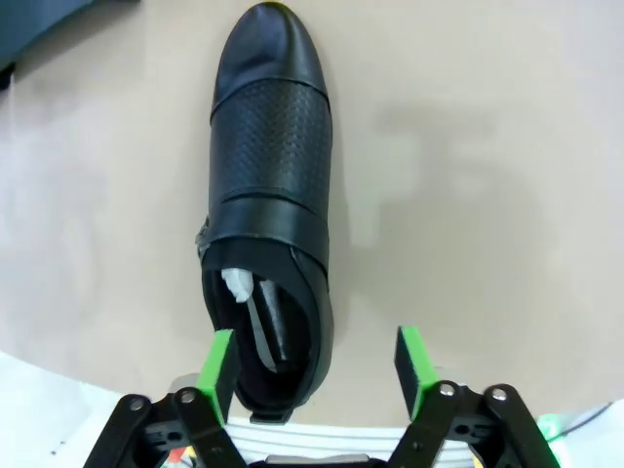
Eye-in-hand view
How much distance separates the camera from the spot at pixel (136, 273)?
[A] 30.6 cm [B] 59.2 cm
A
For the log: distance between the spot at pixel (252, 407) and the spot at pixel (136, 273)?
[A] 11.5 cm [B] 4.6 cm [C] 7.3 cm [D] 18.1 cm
D
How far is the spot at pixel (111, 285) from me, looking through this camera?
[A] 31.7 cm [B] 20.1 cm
A
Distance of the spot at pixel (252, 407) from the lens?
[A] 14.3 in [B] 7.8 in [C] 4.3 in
B
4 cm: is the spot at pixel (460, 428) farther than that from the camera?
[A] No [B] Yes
B
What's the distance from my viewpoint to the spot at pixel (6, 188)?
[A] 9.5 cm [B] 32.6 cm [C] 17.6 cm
B
